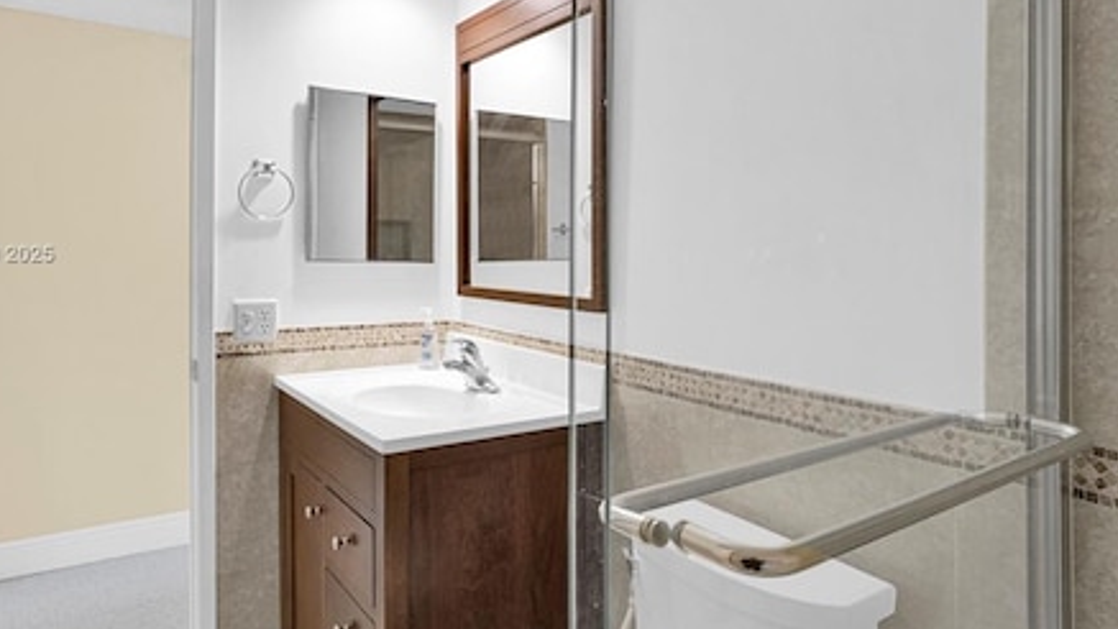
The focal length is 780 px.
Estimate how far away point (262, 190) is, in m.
2.19
